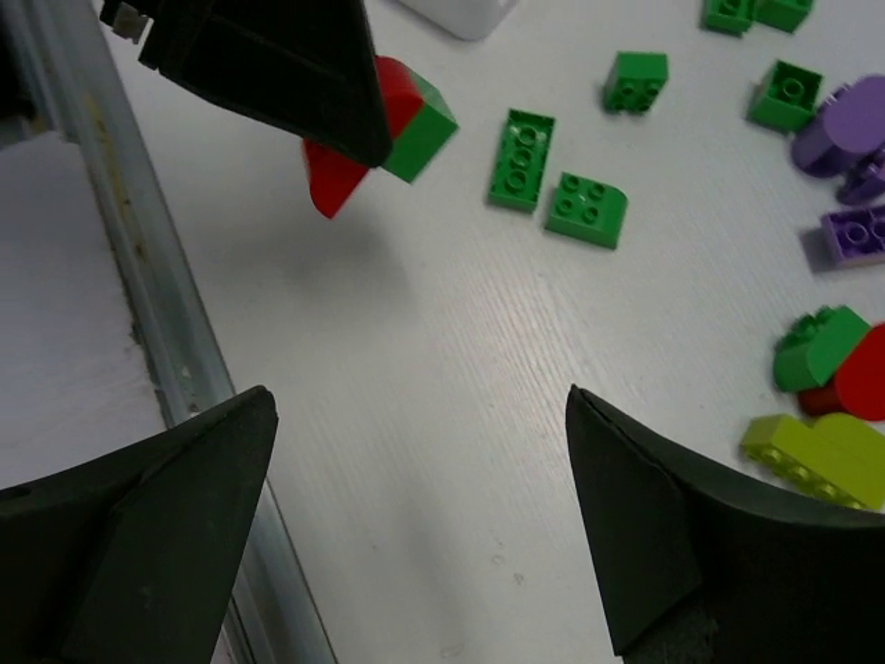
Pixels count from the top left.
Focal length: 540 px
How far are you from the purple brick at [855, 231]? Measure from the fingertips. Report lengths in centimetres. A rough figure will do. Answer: 32 cm
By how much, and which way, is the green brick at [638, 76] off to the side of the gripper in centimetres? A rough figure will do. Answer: right: 13 cm
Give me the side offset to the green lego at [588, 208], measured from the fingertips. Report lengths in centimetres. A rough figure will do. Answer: right: 9 cm
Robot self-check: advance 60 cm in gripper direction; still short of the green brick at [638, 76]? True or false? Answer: false
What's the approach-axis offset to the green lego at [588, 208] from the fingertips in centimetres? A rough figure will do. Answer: 19 cm
